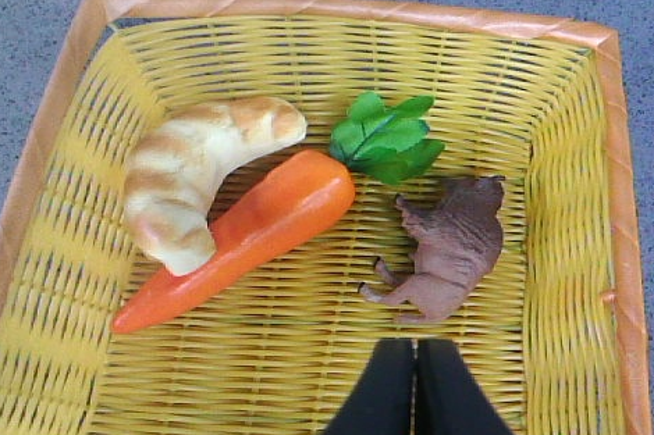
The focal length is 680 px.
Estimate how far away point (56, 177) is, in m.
0.329
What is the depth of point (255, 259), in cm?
34.9
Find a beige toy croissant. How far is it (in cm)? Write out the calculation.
Position in the image: (178, 166)
Edge pixels: (137, 247), (254, 97)
Size in the image = sqrt((254 - 137)^2 + (247 - 97)^2) = 190 px
Physical size ≈ 10.0 cm
Depth = focal length * physical size / size in the image = 680 * 10.0 / 190 = 35.8 cm
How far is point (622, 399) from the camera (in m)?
0.300
